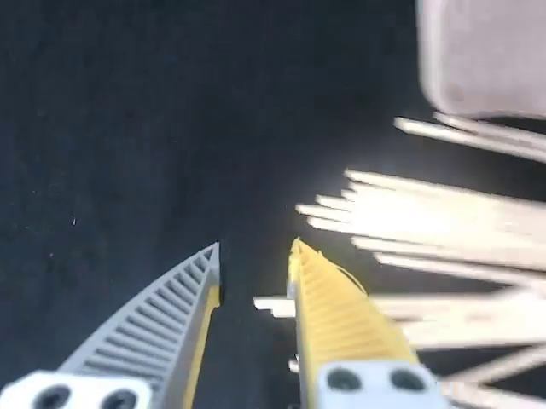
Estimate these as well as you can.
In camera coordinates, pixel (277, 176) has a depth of 0.23 m.
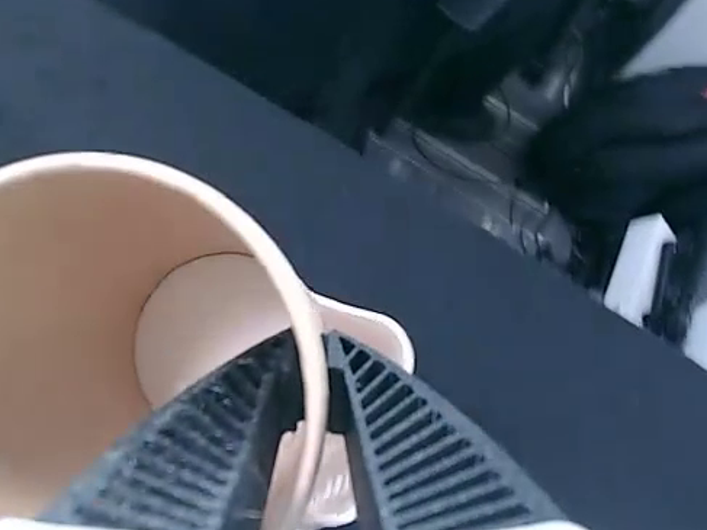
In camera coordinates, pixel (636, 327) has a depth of 0.46 m.
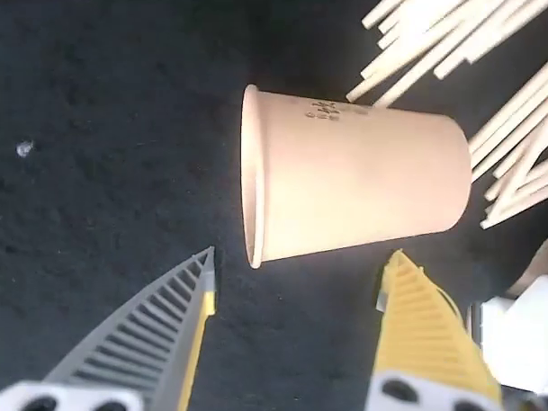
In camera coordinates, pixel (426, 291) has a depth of 0.11 m.
